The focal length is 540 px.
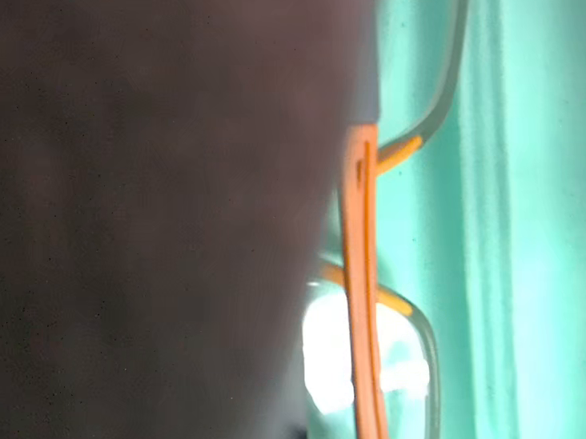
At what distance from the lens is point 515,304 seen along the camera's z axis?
125 mm

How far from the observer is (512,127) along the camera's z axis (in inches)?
4.97

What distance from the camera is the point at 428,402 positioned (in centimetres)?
12.7

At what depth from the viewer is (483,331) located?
12.6cm

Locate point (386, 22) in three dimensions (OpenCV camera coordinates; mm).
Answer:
(22, -44, 129)

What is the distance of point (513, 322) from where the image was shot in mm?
125

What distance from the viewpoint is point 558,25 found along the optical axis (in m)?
0.122

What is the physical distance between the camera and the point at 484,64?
12.8 cm

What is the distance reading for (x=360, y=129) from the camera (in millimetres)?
122

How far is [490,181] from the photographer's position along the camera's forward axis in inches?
4.96
